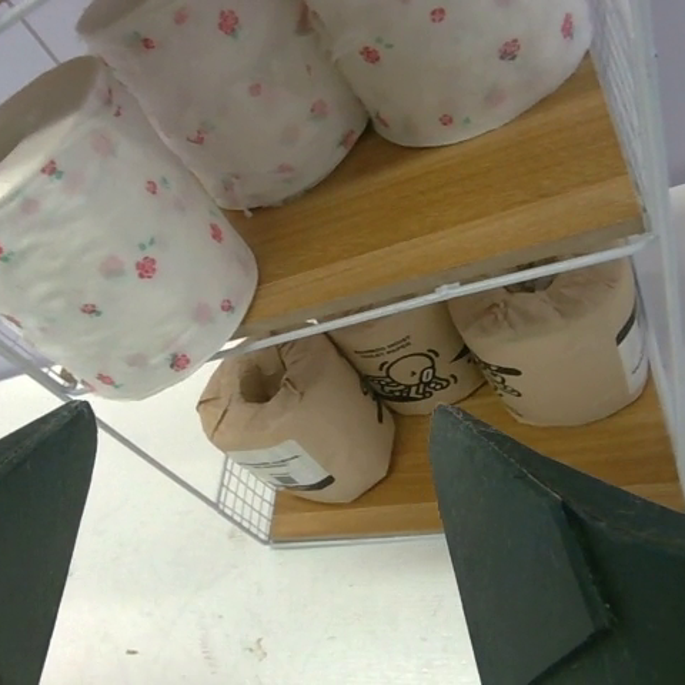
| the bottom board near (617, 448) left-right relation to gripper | right |
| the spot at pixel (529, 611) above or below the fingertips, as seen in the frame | below |
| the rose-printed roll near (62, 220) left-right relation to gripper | left |
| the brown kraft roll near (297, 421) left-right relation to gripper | right |
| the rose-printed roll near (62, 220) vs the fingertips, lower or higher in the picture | higher |
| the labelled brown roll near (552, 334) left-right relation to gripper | right |
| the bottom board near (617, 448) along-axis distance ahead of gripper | 12.1 centimetres |
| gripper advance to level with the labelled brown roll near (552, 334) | 14.7 centimetres |
